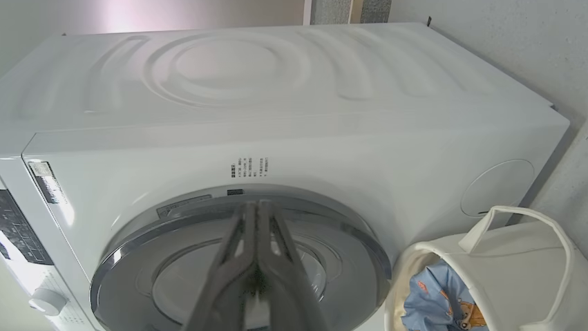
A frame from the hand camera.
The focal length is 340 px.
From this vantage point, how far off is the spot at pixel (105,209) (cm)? 41.4 centimetres
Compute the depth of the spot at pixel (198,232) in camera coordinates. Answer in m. 0.435 metres
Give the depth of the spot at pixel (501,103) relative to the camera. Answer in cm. 50.2 centimetres
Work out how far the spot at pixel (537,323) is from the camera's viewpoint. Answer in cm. 36.6 centimetres
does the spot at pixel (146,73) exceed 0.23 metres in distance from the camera Yes
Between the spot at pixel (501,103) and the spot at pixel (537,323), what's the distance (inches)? 11.3 inches
